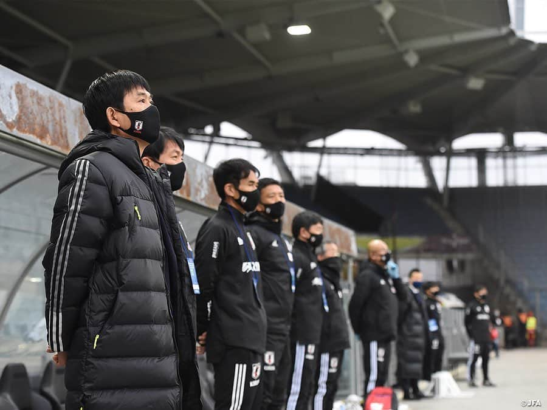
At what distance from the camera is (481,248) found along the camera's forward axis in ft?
125

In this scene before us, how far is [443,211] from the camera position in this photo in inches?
1580

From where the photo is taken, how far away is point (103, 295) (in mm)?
2789

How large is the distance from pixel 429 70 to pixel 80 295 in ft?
85.6

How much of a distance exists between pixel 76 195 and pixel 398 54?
22.8 meters

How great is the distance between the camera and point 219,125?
103 ft

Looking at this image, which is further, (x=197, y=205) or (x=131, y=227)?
(x=197, y=205)

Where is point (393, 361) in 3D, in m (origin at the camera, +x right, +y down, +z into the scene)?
(2.00, 2.61, 13.00)

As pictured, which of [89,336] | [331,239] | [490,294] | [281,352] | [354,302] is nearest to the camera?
[89,336]

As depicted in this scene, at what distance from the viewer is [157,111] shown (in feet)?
10.2

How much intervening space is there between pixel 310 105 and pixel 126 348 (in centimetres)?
3015

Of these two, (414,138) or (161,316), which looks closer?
(161,316)

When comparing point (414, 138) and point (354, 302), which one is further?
point (414, 138)

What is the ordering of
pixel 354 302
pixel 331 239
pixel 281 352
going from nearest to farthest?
pixel 281 352 < pixel 354 302 < pixel 331 239

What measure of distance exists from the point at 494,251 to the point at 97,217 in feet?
122

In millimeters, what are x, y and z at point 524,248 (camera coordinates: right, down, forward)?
(12451, 2138, 38656)

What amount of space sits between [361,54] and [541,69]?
29.2 ft

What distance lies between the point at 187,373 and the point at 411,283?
9.50 meters

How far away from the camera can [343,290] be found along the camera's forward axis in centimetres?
1059

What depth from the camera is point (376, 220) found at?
38125mm

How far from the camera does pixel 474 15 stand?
20891 mm

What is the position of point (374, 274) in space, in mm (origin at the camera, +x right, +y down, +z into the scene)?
(1130, 774, 8711)

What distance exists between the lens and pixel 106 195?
2877mm
